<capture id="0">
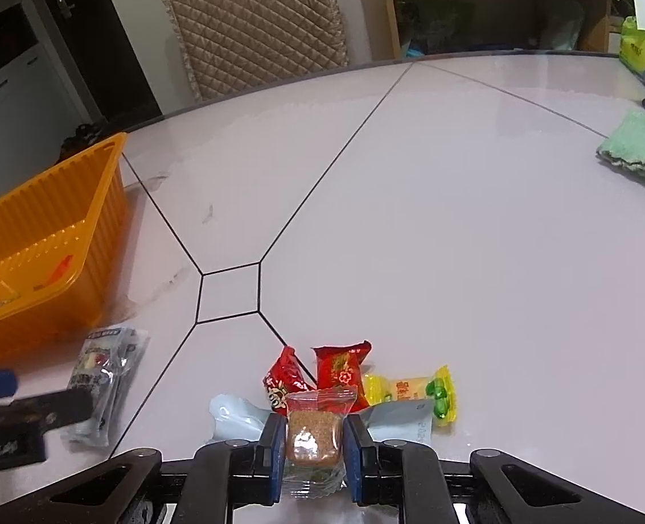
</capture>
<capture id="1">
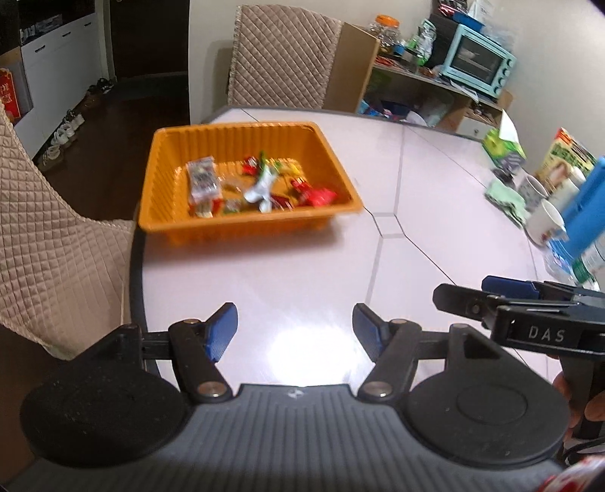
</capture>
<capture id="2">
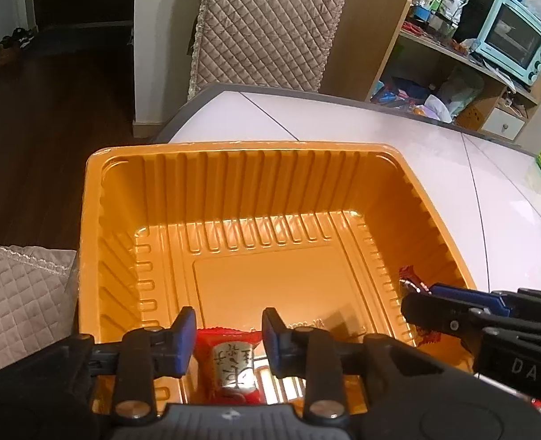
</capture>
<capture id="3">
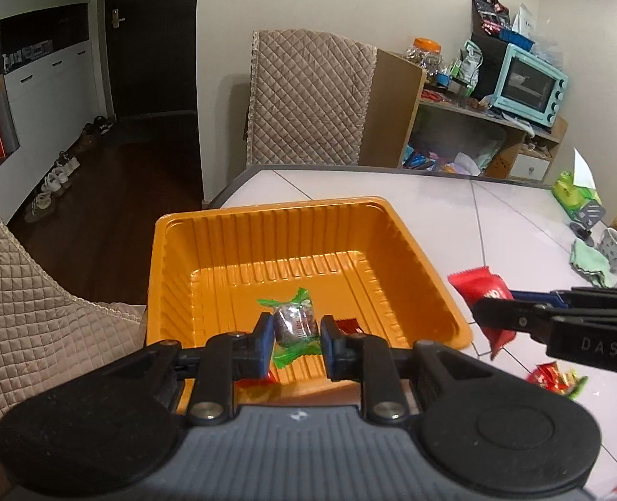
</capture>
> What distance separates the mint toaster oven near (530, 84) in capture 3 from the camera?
977 millimeters
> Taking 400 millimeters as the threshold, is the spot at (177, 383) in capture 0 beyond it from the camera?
no
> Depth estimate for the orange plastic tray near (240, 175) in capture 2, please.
263 millimeters
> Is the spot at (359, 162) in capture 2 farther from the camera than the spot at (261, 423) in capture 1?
yes
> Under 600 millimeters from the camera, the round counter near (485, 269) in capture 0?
yes
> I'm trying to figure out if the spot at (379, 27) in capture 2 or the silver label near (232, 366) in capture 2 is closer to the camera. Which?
the silver label near (232, 366) in capture 2
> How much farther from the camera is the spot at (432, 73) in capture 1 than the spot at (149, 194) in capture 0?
638 millimeters
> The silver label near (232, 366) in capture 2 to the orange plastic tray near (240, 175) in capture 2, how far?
147 millimeters
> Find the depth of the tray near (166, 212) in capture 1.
357 millimeters
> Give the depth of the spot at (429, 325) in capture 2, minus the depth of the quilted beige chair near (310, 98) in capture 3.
-851 millimeters
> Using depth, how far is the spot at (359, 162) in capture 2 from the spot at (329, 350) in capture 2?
232 millimeters
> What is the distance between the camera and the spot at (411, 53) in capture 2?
1249 millimeters
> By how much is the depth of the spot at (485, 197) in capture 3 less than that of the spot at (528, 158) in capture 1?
450 millimeters
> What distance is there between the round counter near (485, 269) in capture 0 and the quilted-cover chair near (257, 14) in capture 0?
1011 millimeters
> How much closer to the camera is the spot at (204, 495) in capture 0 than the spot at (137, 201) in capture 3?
1534 millimeters
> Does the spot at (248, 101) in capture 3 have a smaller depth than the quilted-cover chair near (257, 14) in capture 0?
no
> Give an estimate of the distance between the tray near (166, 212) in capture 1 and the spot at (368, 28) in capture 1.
1280 millimeters
